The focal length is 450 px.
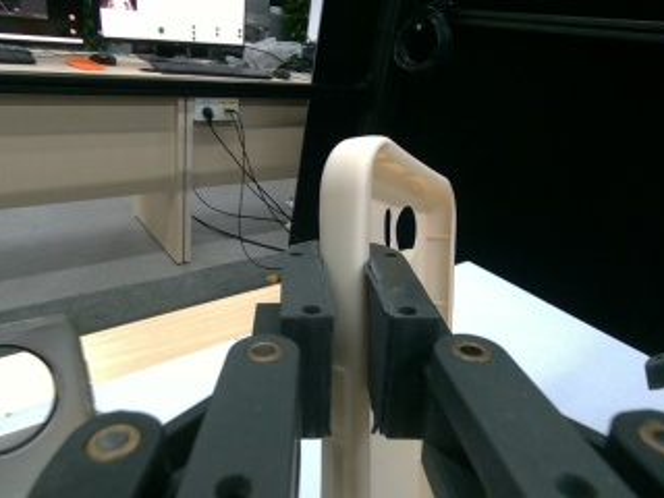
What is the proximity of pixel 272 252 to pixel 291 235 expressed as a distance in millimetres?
303

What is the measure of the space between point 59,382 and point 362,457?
0.193 metres

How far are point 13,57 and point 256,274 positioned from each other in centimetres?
108.1

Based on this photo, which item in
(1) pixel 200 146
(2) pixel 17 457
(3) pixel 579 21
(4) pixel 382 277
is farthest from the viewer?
(1) pixel 200 146

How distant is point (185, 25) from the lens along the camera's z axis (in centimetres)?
170.1

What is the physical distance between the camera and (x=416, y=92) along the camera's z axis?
135.4 cm

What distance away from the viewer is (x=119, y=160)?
1485 millimetres

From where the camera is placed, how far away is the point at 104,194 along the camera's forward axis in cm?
151.3

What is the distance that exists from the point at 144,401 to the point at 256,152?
1.462 meters

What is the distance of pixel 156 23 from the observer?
5.386ft

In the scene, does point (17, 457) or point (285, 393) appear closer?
point (285, 393)

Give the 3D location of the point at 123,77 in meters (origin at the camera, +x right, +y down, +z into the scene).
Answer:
(-0.460, -0.378, 0.961)

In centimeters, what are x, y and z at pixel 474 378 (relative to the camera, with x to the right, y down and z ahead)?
(2.0, 1.9, 6.6)

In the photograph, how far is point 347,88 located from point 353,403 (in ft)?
4.588

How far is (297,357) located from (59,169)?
160.6 centimetres

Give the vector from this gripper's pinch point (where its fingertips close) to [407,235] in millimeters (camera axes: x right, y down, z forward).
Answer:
(239, -51, 1356)

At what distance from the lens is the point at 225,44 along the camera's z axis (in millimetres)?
1812

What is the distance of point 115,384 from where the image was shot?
37.4 centimetres

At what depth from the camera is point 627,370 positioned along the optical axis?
1.633 ft

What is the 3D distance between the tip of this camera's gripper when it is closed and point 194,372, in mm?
332

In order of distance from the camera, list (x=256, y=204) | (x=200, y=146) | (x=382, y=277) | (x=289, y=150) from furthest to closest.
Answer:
(x=256, y=204) > (x=289, y=150) > (x=200, y=146) > (x=382, y=277)

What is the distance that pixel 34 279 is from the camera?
1.580m

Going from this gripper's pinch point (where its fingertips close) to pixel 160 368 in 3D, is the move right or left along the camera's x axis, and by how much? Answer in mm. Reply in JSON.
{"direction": "left", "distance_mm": 158}

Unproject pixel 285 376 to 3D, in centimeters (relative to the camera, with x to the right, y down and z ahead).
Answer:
(-0.7, 1.9, 6.5)

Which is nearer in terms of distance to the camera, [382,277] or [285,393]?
[285,393]

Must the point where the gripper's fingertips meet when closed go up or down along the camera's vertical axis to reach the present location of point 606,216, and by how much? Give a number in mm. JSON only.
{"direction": "up", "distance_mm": 78}

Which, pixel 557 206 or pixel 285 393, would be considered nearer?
pixel 285 393
